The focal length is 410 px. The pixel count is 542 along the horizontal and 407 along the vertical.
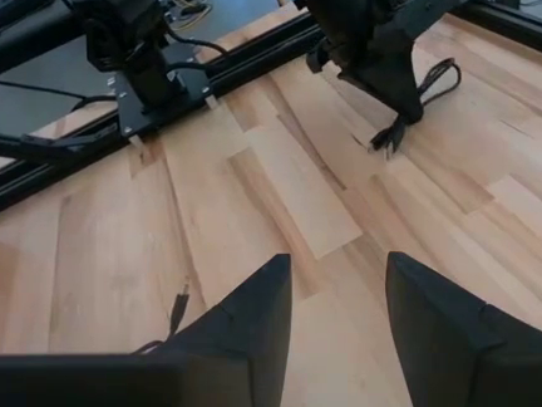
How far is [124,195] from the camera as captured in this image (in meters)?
0.461

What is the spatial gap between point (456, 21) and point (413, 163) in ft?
0.795

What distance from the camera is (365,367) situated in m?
0.245

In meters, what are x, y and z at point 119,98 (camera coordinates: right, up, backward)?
(-0.206, 0.144, -0.577)

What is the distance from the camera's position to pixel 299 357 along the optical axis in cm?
26.5

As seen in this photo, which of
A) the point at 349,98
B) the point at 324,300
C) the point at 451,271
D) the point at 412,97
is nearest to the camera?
the point at 451,271

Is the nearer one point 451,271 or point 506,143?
point 451,271

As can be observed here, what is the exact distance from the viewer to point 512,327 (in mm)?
64

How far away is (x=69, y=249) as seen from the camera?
432 mm

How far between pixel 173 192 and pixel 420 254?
0.854 ft

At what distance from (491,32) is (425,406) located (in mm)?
470

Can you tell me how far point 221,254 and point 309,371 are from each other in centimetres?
13.2

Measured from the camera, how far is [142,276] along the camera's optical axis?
14.48 inches

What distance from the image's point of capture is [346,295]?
0.926 feet

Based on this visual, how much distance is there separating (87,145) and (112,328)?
0.271 m

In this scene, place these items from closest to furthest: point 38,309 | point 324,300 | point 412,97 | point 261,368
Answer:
point 261,368 → point 324,300 → point 412,97 → point 38,309

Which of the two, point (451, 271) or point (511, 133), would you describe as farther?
point (511, 133)

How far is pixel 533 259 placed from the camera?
250mm

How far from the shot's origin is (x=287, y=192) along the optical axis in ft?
1.221

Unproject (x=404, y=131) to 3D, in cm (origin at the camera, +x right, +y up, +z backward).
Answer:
(12.4, 6.7, -36.8)

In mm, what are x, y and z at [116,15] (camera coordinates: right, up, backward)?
(-159, 194, -431)

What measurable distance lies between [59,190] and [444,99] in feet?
1.495

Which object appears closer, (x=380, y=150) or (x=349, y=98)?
(x=380, y=150)
